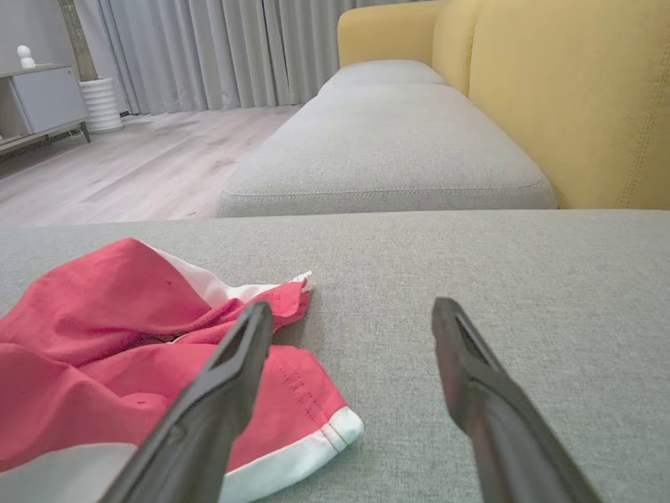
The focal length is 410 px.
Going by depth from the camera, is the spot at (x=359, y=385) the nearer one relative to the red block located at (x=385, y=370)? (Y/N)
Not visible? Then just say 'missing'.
missing
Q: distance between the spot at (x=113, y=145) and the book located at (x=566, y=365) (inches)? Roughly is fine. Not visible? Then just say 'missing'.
missing
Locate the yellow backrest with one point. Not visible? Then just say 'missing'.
(x=640, y=76)
